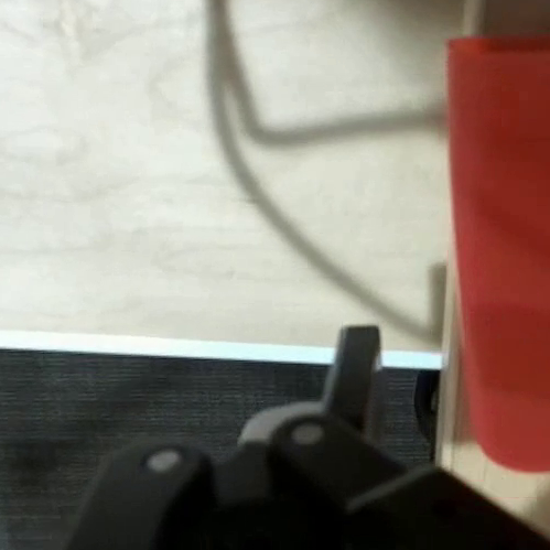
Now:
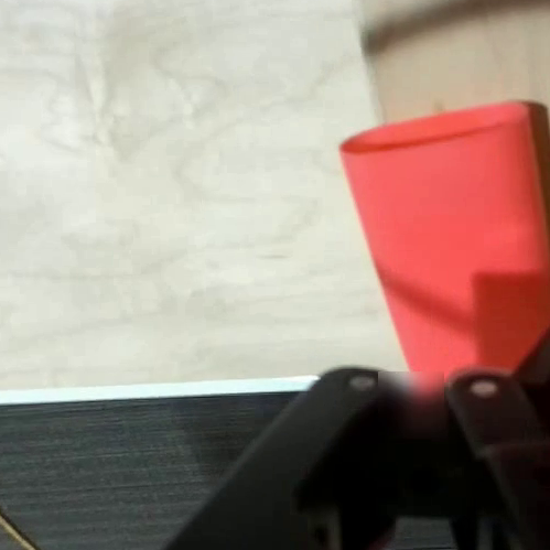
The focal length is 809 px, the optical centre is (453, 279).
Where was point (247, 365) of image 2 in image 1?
[181, 322]
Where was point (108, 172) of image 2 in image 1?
[64, 70]
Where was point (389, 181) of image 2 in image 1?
[505, 89]
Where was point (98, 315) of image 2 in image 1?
[9, 243]
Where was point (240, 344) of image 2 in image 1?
[180, 297]
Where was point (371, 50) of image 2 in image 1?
out of view
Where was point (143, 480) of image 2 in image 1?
out of view
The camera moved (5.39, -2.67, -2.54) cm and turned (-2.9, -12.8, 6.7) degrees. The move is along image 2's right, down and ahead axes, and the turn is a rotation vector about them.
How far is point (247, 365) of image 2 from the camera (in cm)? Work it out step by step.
In image 1: (181, 322)
Lens distortion: small
Corrected for the turn = (181, 322) rotated by (2.9, 12.8, -6.7) degrees = (375, 300)
Disparity in x = 375 - 247 = 128 px
Pixels from centre = 375 - 453 = -78 px
Depth = (focal length × move right - pixels from centre × move ahead) / disparity = (809 × 5.39 - (-78) × (-2.54)) / 128 = (4360.51 - 198.12) / 128 = 4162.39 / 128 = 32.5 cm
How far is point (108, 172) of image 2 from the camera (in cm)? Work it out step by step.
In image 1: (64, 70)
Lens distortion: small
Corrected for the turn = (64, 70) rotated by (2.9, 12.8, -6.7) degrees = (242, 78)
Disparity in x = 242 - 108 = 134 px
Pixels from centre = 242 - 453 = -211 px
Depth = (focal length × move right - pixels from centre × move ahead) / disparity = (809 × 5.39 - (-211) × (-2.54)) / 134 = (4360.51 - 535.94) / 134 = 3824.57 / 134 = 28.5 cm
